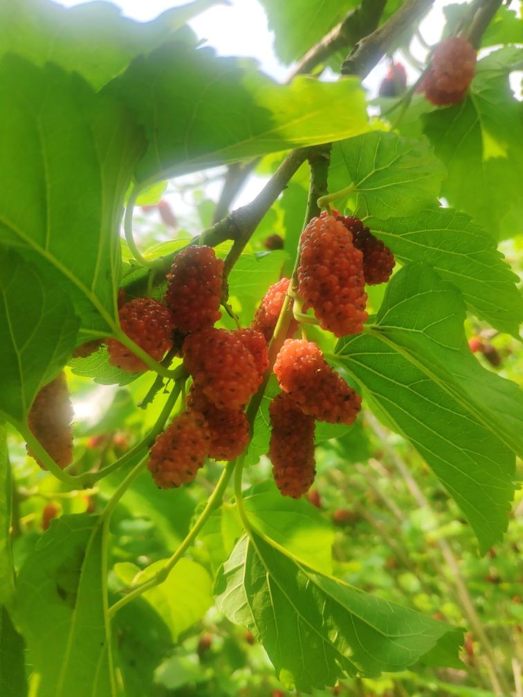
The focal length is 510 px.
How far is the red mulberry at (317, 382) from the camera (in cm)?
12.3
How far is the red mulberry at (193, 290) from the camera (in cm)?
12.2
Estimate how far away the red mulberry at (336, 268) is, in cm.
11.7
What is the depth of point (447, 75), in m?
0.24
